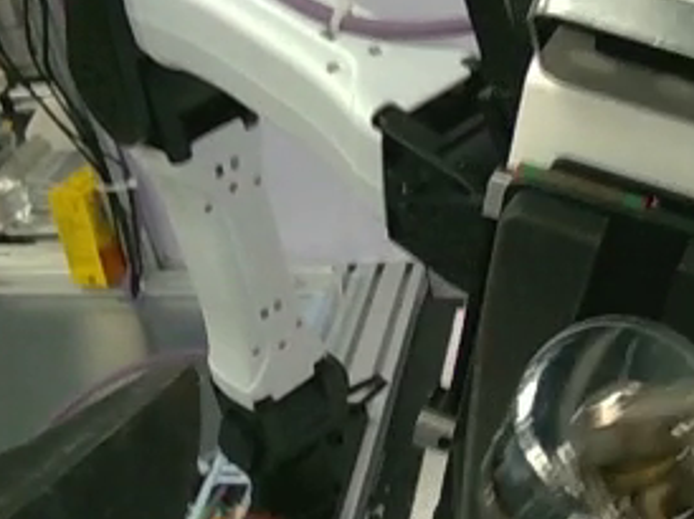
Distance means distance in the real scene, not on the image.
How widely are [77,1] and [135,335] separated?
0.543 metres

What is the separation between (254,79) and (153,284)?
64.3cm

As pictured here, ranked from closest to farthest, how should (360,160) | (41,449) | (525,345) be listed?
(41,449), (525,345), (360,160)

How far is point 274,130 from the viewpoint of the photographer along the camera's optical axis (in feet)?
3.113

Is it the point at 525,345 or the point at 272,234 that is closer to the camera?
the point at 525,345

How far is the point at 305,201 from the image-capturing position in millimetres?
992

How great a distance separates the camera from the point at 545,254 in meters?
0.203

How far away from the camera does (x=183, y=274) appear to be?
1.036 meters

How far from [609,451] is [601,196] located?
0.111m

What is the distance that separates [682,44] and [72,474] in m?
0.127

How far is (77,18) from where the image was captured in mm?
500

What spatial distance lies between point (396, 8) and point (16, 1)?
13.28 inches

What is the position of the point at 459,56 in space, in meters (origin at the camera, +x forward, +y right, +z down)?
(0.384, 0.044, -0.079)

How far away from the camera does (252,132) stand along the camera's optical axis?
0.570 metres

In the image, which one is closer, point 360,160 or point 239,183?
point 360,160

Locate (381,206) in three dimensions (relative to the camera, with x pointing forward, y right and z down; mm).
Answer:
(375, 14, -20)

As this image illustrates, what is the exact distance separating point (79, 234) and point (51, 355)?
126 mm

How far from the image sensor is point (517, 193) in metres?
0.211

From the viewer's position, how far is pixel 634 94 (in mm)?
200

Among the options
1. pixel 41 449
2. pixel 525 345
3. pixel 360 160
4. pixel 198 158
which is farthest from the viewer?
pixel 198 158

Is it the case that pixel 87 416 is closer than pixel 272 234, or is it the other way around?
pixel 87 416

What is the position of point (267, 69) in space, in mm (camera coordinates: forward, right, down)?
(414, -32, -78)

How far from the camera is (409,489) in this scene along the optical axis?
77.5 cm
